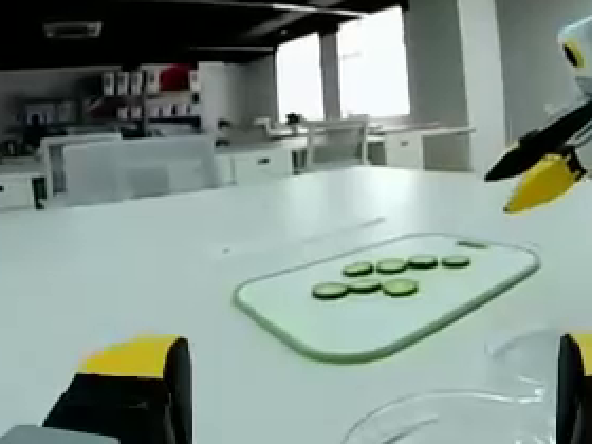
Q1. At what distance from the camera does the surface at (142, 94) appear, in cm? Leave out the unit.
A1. 562.7

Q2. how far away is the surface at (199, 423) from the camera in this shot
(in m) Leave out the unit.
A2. 0.248

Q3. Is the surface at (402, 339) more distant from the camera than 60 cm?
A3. nope

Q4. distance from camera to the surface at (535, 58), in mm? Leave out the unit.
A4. 4596

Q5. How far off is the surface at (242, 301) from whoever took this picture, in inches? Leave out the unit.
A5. 16.7

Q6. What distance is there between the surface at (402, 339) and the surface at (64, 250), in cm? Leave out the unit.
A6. 54.2

